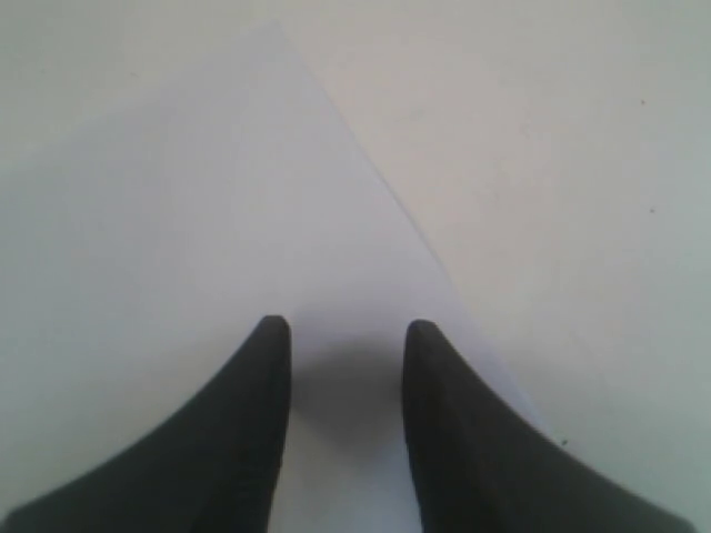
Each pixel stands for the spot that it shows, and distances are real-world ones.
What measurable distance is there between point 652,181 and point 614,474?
7.1 centimetres

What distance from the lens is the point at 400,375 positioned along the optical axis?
13.1cm

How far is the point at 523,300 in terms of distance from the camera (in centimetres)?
13.4

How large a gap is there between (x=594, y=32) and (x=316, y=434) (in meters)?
0.127

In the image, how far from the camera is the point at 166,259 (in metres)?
0.138

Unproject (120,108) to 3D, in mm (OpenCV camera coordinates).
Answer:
(-62, -36, 147)

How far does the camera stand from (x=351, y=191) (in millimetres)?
141

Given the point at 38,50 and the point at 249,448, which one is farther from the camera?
the point at 38,50

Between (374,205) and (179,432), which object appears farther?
(374,205)

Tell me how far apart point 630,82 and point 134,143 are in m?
0.131

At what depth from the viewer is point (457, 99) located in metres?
0.145

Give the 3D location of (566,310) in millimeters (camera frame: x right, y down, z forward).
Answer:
(51, 16, 133)

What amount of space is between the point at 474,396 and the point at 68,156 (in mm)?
119

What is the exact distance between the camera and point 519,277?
0.443 ft

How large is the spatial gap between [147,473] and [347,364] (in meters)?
0.071

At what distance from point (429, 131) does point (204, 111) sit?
6.0 centimetres

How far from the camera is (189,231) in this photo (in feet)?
0.458

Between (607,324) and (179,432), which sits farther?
(607,324)

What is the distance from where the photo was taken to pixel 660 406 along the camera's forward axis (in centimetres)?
12.8

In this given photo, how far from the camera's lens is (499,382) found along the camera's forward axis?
13.0 cm

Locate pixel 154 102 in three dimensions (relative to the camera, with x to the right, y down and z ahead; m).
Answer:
(-0.053, -0.038, 0.147)
